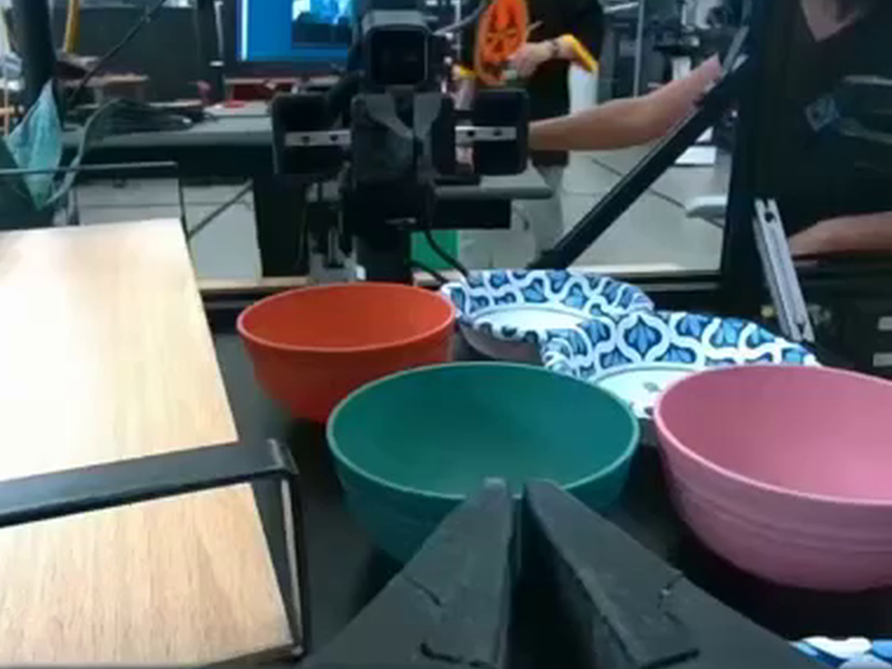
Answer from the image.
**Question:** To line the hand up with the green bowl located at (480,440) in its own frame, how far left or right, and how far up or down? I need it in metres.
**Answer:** right by 0.007 metres, down by 0.125 metres

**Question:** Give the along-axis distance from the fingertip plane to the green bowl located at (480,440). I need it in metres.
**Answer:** 0.300 metres

